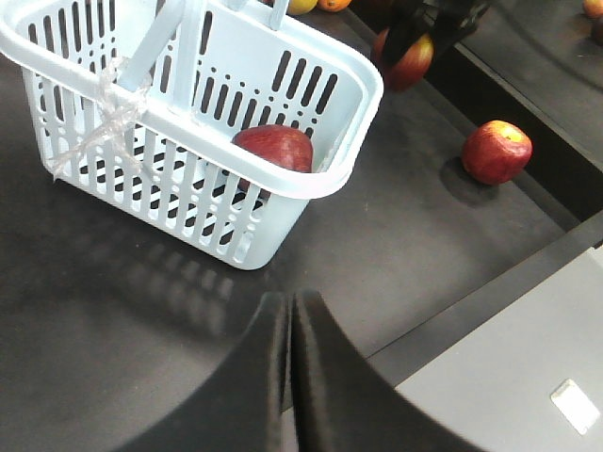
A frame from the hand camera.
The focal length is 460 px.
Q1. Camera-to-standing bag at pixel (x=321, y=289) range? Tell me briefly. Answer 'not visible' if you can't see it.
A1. not visible

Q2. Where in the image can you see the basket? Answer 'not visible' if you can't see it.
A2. (x=317, y=183)

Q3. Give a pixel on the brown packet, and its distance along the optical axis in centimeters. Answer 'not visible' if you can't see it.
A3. not visible

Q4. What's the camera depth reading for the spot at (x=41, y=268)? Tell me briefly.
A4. It's roughly 36.0 cm from the lens.

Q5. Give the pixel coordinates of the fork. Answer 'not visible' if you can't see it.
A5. not visible

